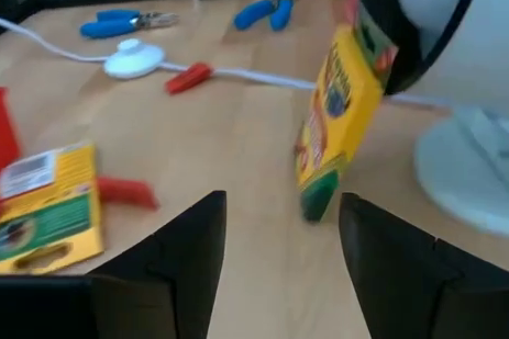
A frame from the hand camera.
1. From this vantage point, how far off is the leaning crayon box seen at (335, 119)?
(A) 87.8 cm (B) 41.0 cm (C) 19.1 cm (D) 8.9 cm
C
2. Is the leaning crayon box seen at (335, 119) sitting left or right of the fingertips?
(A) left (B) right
B
